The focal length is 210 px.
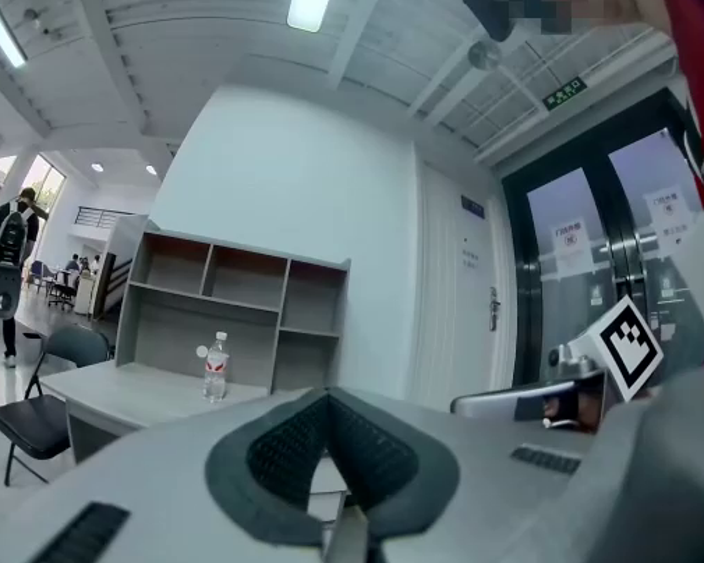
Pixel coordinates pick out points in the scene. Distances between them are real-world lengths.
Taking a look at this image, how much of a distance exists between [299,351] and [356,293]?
386mm

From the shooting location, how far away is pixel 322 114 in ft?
3.740

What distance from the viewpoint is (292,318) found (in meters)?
0.864

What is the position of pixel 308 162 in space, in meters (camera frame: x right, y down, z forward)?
(-0.220, -0.649, 1.037)

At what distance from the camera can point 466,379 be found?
4.095 feet

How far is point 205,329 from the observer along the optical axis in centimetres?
71.9

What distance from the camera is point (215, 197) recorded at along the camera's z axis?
816mm

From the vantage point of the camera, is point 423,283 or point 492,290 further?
point 492,290

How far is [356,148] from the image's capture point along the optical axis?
3.877 ft

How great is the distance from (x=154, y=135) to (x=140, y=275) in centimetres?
218.4

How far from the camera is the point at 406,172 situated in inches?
51.42

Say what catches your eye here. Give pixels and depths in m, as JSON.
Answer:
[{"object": "bottle", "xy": [215, 368], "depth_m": 0.521}]

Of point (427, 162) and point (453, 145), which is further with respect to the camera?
point (453, 145)

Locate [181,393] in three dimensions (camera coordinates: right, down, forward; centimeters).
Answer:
(-54.1, 36.6, 49.5)

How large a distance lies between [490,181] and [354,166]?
1.497 m

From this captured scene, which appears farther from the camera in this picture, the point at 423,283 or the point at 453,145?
the point at 453,145

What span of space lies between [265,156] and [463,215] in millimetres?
1411

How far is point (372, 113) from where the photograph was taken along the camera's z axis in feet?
4.316
